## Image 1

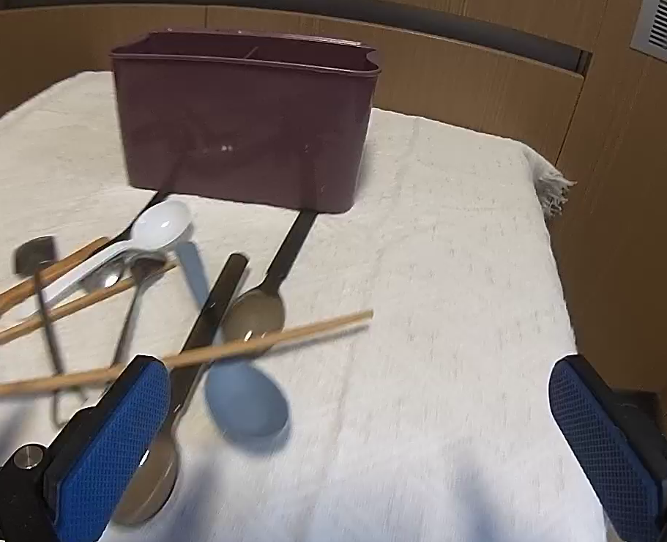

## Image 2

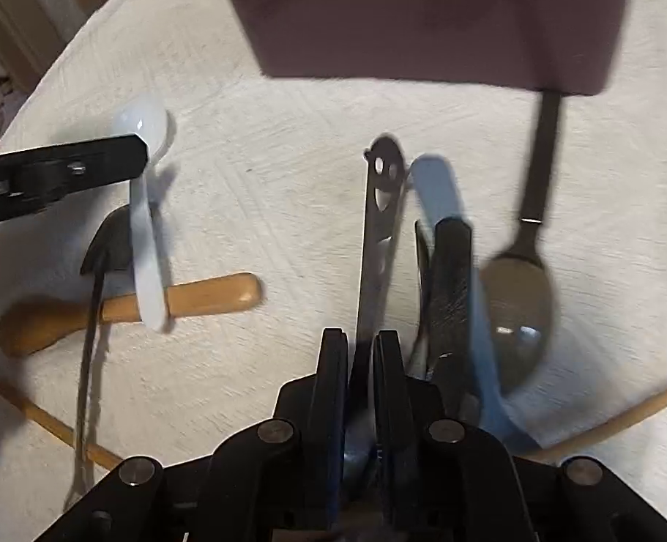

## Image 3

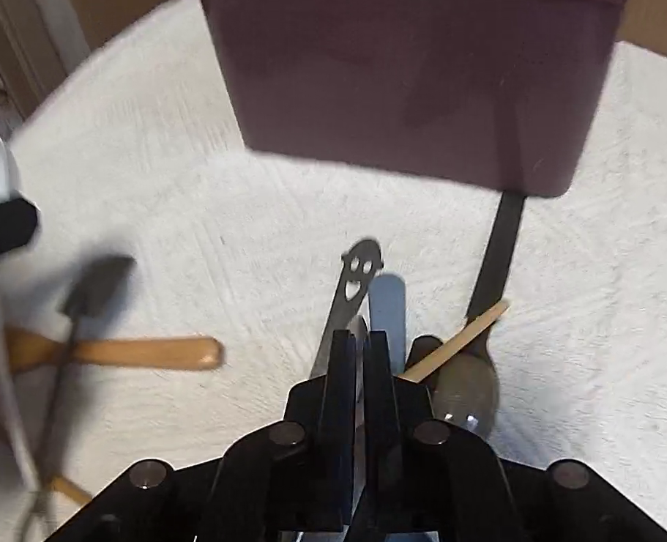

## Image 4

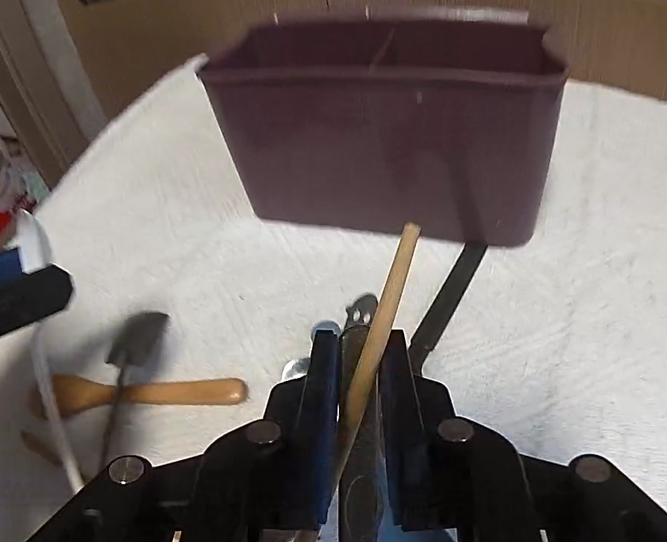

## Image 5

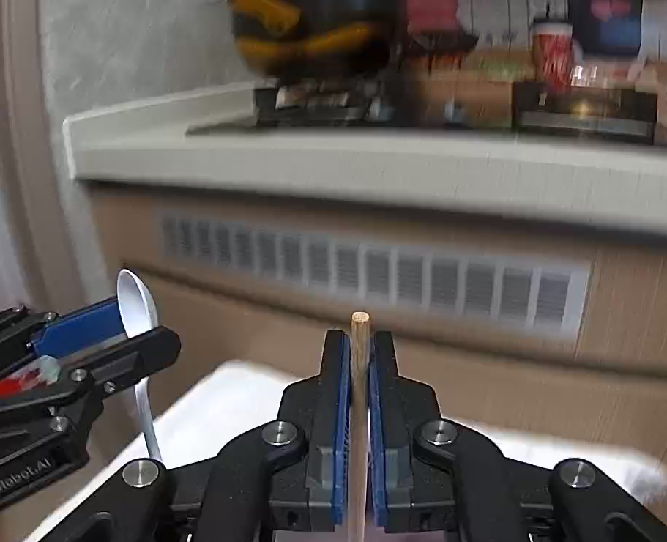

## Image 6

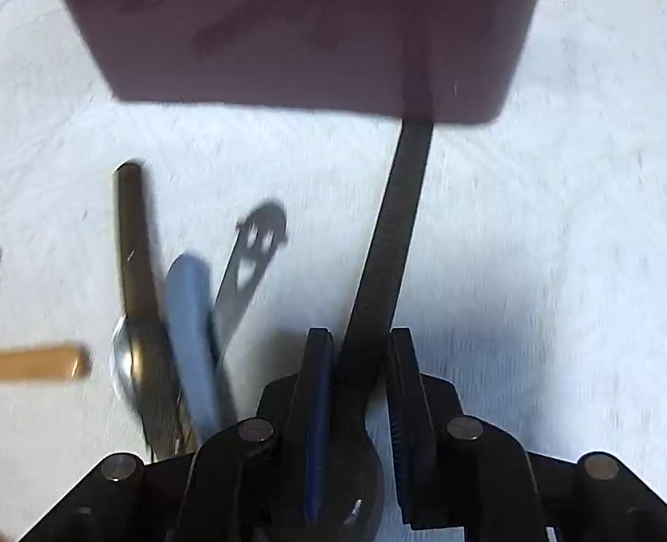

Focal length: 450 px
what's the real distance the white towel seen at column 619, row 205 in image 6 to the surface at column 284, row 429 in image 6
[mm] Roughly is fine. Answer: Roughly 140 mm in a straight line.
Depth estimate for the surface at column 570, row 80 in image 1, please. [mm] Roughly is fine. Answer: About 409 mm.
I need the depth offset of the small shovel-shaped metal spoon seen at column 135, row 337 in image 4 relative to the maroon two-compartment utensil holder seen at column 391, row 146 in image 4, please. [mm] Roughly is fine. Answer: It's 35 mm deeper.
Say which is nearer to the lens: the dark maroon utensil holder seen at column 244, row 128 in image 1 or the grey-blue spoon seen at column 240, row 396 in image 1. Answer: The grey-blue spoon, I think.
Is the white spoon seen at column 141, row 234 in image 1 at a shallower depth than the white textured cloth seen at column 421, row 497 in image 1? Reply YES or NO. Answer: NO
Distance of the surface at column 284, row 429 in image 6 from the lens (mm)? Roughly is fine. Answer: 86 mm.
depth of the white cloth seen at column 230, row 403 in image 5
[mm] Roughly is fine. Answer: Roughly 579 mm.
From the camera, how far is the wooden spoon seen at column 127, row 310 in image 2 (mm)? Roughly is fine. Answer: I'd say 168 mm.
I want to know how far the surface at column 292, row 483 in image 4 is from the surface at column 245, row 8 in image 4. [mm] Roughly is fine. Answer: Straight line: 503 mm.
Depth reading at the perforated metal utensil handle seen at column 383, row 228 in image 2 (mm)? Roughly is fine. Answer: I'd estimate 159 mm.
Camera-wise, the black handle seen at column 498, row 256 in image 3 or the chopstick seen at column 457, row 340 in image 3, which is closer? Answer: It looks like the chopstick is nearer.
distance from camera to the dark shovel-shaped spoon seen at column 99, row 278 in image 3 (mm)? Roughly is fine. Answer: About 202 mm.
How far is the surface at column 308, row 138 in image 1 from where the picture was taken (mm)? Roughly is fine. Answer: The camera is 282 mm from the surface at column 308, row 138 in image 1.
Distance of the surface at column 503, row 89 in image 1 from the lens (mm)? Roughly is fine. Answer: 438 mm.
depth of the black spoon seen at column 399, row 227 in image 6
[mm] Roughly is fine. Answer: 145 mm or so.
